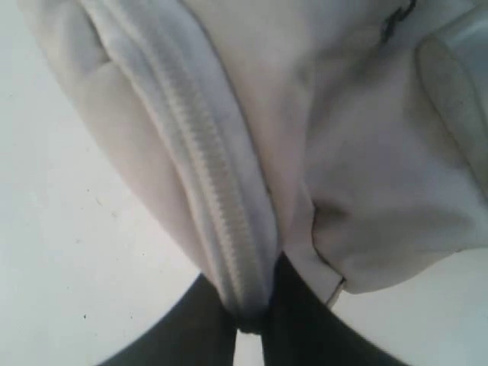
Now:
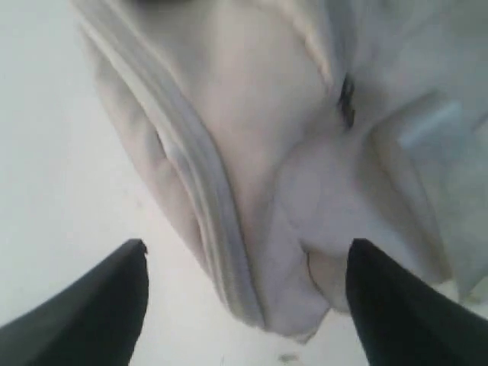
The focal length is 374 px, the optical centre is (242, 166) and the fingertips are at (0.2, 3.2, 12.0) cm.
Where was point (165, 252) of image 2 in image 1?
[144, 255]
